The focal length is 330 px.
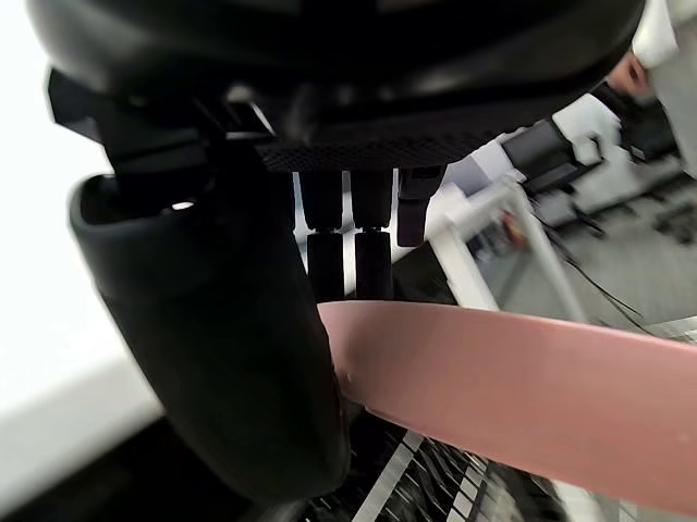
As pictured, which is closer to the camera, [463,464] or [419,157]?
[419,157]

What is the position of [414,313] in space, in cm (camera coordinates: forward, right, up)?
(8.1, 1.5, -1.2)

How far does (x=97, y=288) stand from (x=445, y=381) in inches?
2.69

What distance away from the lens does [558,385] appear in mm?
63

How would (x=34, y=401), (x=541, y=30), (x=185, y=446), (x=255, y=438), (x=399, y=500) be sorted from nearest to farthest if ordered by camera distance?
1. (x=541, y=30)
2. (x=255, y=438)
3. (x=34, y=401)
4. (x=185, y=446)
5. (x=399, y=500)

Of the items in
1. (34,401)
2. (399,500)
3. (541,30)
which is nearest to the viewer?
(541,30)

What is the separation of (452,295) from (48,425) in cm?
46.0

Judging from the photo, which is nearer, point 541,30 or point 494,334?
point 541,30

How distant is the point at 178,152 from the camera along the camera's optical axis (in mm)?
48

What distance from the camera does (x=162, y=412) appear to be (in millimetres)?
191

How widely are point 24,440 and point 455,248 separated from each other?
0.526 metres

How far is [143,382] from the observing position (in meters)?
0.183

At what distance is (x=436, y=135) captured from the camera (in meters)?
0.060

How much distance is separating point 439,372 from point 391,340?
0.013 meters

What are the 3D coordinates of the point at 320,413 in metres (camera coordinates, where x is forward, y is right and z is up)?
(0.068, -0.007, -0.031)

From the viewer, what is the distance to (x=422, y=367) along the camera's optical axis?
3.01 inches

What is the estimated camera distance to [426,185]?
12.2 centimetres

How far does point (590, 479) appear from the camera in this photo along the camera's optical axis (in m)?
0.058

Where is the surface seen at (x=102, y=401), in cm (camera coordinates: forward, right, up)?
(16.8, -12.9, -7.0)

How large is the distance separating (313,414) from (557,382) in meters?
0.049

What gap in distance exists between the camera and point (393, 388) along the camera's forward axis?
7.8 cm

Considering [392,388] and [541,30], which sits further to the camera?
[392,388]

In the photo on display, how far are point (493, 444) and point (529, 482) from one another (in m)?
0.541
